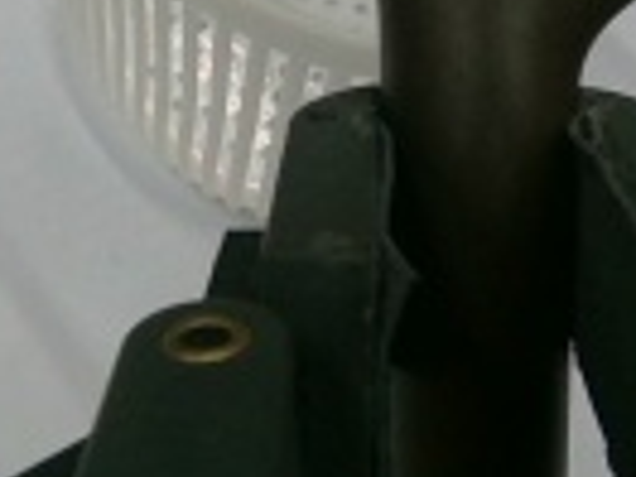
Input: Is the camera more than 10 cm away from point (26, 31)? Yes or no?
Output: yes
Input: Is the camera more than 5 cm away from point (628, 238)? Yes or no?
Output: yes
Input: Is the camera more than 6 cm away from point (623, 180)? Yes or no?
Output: yes
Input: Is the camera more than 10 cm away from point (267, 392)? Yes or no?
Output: no
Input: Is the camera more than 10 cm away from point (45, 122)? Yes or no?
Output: yes
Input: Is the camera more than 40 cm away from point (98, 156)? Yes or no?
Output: no
